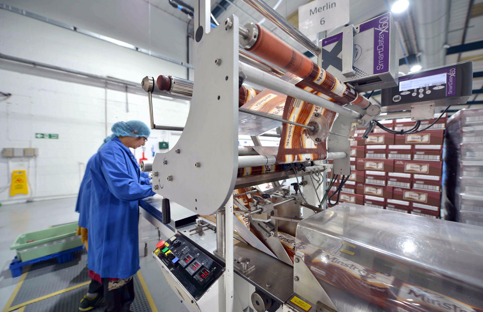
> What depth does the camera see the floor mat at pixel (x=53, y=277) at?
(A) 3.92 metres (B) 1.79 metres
(B)
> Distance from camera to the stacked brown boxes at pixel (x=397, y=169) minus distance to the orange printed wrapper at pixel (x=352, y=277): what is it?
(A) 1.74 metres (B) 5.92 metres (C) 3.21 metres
(A)
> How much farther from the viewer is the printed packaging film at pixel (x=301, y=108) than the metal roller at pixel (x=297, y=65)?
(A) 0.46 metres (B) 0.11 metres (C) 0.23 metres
(C)
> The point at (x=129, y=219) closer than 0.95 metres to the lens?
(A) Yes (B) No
(B)
